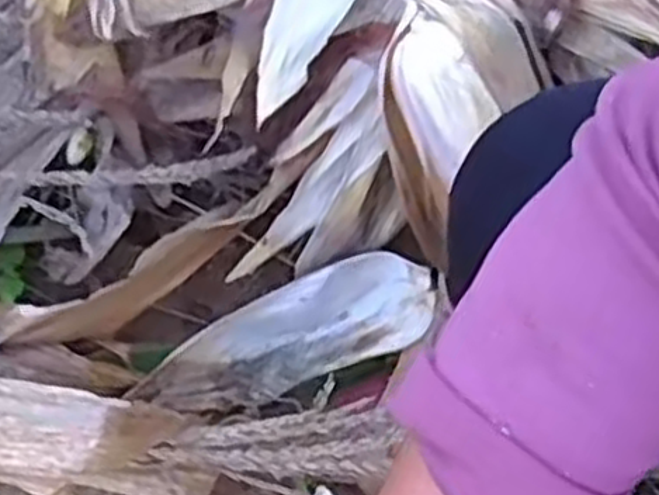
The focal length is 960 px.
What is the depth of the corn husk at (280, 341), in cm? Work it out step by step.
Edges: (126, 396), (433, 277)
Actual size ≈ 23.4 cm
Size in pixels = √((433 - 126)² + (396 - 277)²) = 329 px
Depth = focal length × actual size / size in pixels = 960 × 23.4 / 329 = 68.3 cm
